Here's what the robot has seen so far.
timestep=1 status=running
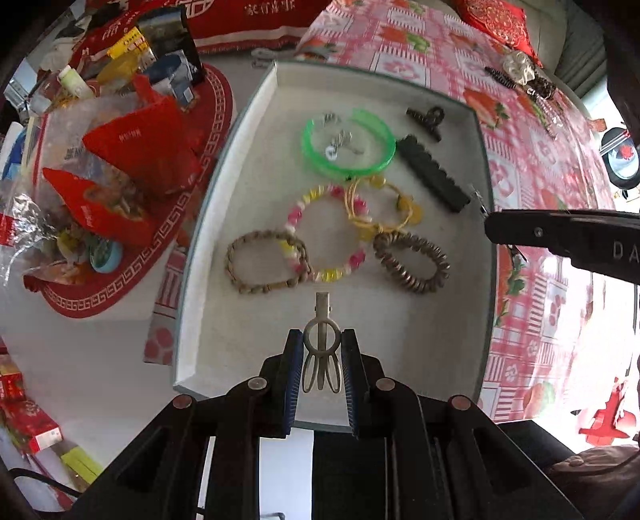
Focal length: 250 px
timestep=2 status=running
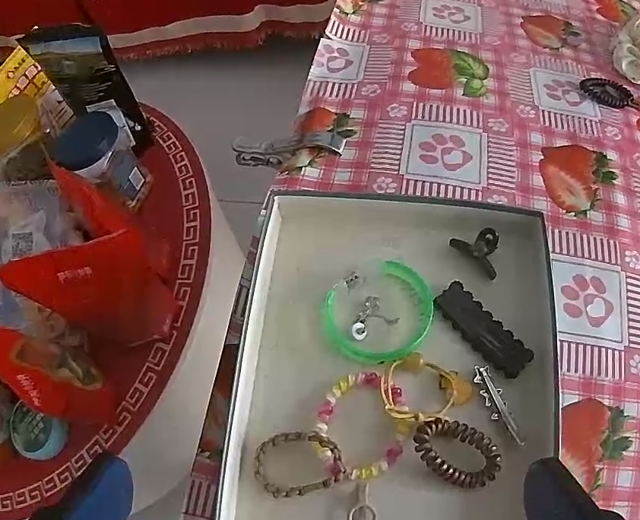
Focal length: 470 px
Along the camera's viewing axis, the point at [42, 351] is 0.445 metres out.
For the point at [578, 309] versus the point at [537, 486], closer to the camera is the point at [537, 486].
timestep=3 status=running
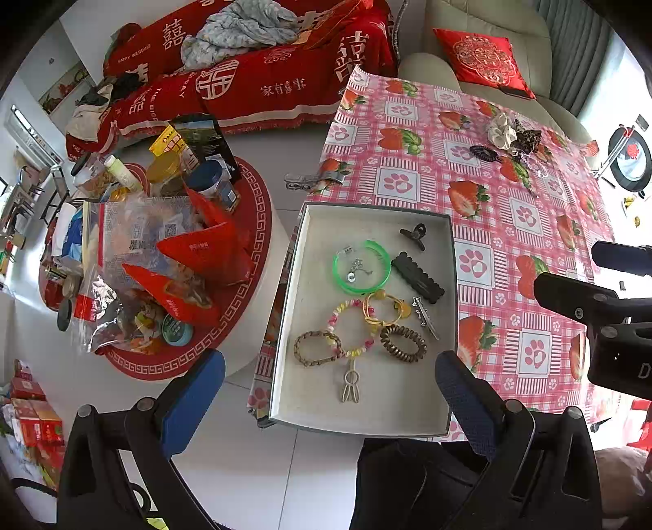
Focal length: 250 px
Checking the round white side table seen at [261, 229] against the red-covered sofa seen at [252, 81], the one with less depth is the round white side table.
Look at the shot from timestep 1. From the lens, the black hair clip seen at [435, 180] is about 0.185 metres away.
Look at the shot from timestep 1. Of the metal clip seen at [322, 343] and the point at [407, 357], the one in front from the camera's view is the metal clip seen at [322, 343].
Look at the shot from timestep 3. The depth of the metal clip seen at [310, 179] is 0.415 metres.
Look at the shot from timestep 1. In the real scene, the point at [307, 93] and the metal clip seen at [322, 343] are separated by 0.228 metres, point to point.
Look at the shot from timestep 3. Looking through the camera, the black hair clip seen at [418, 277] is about 0.319 metres away.
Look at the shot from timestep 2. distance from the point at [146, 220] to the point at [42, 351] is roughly 0.260 metres
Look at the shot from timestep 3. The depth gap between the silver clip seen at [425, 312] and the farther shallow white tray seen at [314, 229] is 0.063 metres.
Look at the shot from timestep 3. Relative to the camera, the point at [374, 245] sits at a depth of 0.333 metres.
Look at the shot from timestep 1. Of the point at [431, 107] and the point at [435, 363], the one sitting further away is the point at [431, 107].
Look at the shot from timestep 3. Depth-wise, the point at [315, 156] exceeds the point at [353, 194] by 0.723 metres.
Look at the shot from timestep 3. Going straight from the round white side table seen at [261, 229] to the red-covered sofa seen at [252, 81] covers 0.884 metres.
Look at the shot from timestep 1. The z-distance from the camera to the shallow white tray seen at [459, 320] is 0.172 metres.
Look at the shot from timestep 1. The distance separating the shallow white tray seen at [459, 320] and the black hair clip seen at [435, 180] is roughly 0.118 metres.
